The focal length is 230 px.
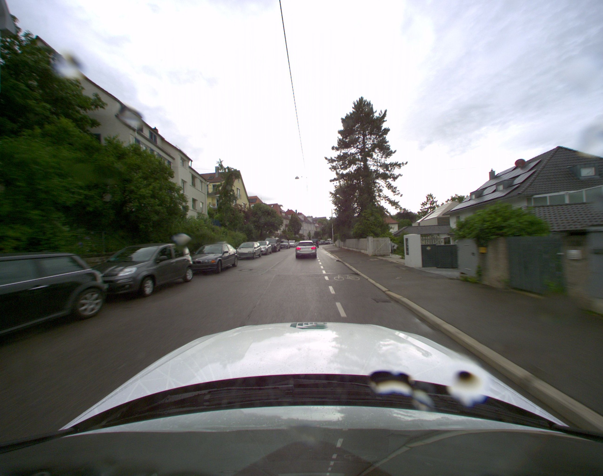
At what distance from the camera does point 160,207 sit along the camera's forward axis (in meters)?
12.8

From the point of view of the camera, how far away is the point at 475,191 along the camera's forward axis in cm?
2849

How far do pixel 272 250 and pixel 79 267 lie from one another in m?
22.3

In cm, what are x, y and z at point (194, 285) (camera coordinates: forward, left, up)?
(807, 399, -173)

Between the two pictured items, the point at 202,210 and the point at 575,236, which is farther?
the point at 202,210

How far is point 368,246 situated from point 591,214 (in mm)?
11517

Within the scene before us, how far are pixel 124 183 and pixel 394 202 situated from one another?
73.6 ft

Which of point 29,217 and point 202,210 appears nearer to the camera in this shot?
point 29,217

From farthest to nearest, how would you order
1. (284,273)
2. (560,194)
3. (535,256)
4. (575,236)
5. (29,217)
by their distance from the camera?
(560,194), (284,273), (29,217), (535,256), (575,236)

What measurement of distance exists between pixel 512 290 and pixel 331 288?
445 centimetres

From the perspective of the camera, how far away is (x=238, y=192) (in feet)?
166

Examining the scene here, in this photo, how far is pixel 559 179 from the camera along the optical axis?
1892cm

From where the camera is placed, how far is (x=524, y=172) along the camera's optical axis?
73.2ft

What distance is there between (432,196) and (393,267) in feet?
252

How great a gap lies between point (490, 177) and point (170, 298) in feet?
124

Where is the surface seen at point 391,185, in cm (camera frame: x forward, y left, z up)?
(2439, -927, 542)

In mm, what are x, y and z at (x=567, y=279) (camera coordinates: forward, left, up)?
(4104, -4763, -780)

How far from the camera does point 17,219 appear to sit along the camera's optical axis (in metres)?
6.52

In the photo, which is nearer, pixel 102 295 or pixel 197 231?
pixel 102 295

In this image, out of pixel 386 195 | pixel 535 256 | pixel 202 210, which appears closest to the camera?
pixel 535 256

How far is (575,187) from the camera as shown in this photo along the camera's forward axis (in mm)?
17915

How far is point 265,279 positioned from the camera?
888 cm

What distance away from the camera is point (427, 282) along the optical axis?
6.94 metres
